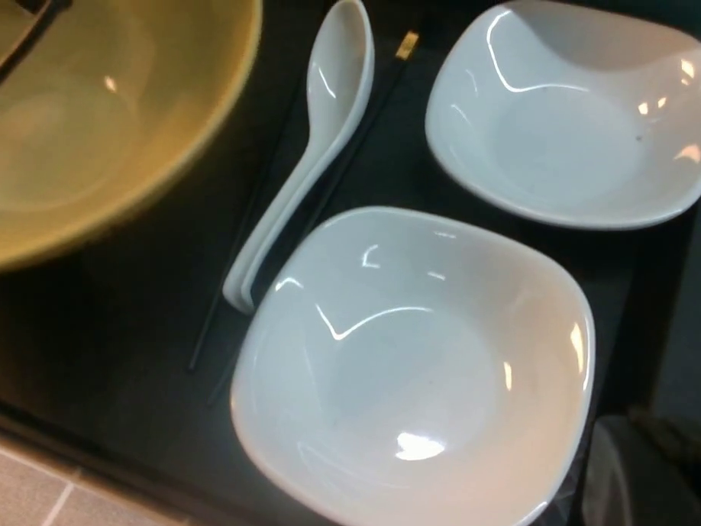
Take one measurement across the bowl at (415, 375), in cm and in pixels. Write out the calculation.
Real size ≈ 13.2 cm
Edge pixels: (252, 324), (580, 434)
Apparent size = sqrt((580 - 252)^2 + (434 - 324)^2) = 346 px
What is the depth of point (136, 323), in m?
0.308
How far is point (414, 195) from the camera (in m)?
0.343
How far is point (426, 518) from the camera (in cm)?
24.6
